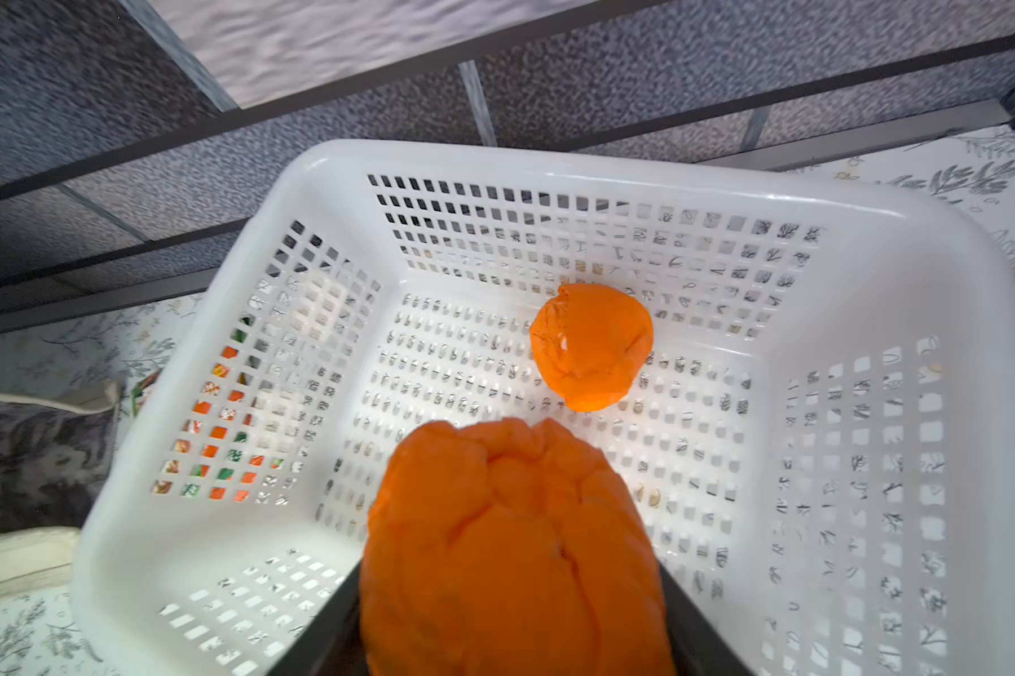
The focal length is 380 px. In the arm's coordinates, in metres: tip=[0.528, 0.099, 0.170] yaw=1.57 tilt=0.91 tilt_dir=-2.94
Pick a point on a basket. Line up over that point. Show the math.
Basket: at (819, 437)
Where the gripper would land: (504, 556)
Gap right in the image ≈ 0.133 m
Gap up in the image ≈ 0.045 m
Image right, in the arm's axes = (cos(yaw), sin(yaw)) = (cos(1.57), sin(1.57)) = (0.001, 1.000)
Image up, in the arm's axes = (-sin(yaw), cos(yaw)) = (-1.000, 0.001)
Move = gap right * image right + gap up * image up = 0.133 * (0.001, 1.000) + 0.045 * (-1.000, 0.001) = (-0.045, 0.133) m
New position = tip + move = (0.528, 0.099) + (-0.045, 0.133) = (0.483, 0.232) m
Distance to move = sqrt((-0.045)^2 + 0.133^2) = 0.140 m
Already lined up (within 0.02 m)? 0.140 >= 0.02, so no
